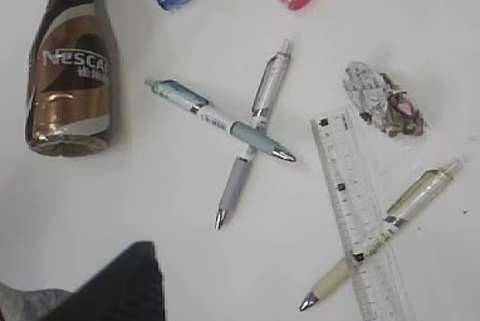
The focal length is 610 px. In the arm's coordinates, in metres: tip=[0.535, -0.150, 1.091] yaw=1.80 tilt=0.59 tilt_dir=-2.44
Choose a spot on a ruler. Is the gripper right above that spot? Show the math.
Ruler: at (357, 222)
Spot straight below the gripper: (446, 205)
Offset right in the image ≈ -0.060 m
Offset up in the image ≈ -0.012 m
Image right, in the arm's axes = (cos(yaw), sin(yaw)) = (cos(1.80), sin(1.80)) = (-0.227, 0.974)
Image up, in the arm's axes = (-sin(yaw), cos(yaw)) = (-0.974, -0.227)
Move = offset right × image right + offset up × image up = -0.060 × (-0.227, 0.974) + (-0.012) × (-0.974, -0.227) = (0.025, -0.056) m
Goal = tip + move = (0.535, -0.150) + (0.025, -0.056) = (0.560, -0.206) m
Length of the move = √(0.025² + (-0.056)²) = 0.061 m
Lined up (within 0.02 m)? 0.061 ≥ 0.02, so no
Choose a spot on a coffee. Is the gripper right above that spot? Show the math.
Coffee: at (69, 67)
Spot straight below the gripper: (446, 205)
Offset right in the image ≈ -0.271 m
Offset up in the image ≈ 0.102 m
Image right, in the arm's axes = (cos(yaw), sin(yaw)) = (cos(1.80), sin(1.80)) = (-0.227, 0.974)
Image up, in the arm's axes = (-sin(yaw), cos(yaw)) = (-0.974, -0.227)
Move = offset right × image right + offset up × image up = -0.271 × (-0.227, 0.974) + 0.102 × (-0.974, -0.227) = (-0.038, -0.287) m
Goal = tip + move = (0.535, -0.150) + (-0.038, -0.287) = (0.497, -0.437) m
Length of the move = √((-0.038)² + (-0.287)²) = 0.290 m
Lined up (within 0.02 m)? 0.290 ≥ 0.02, so no
